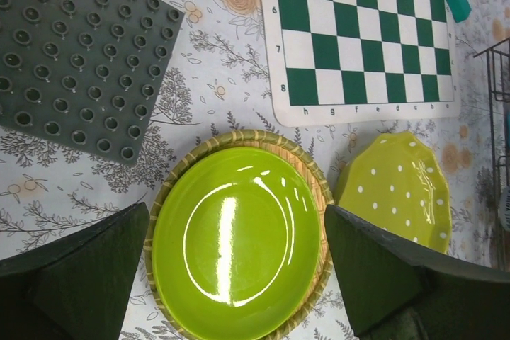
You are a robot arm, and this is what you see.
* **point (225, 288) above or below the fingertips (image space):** Below.
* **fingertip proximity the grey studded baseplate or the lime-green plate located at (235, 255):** The lime-green plate.
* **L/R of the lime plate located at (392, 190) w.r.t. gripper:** Right.
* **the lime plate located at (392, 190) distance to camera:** 34.9 centimeters.
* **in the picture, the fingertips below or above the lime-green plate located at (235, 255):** Above.
